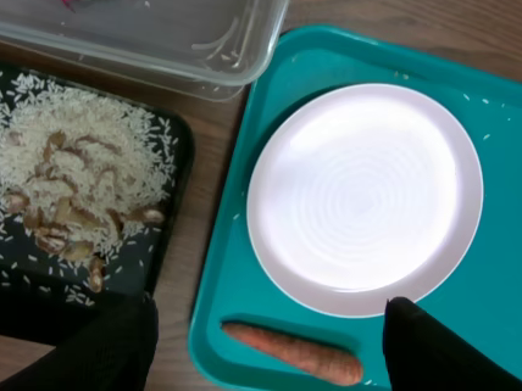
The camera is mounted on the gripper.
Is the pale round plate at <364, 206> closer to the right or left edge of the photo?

right

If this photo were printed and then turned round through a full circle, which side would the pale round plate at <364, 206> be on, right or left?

right

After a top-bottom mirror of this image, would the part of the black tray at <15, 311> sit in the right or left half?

left

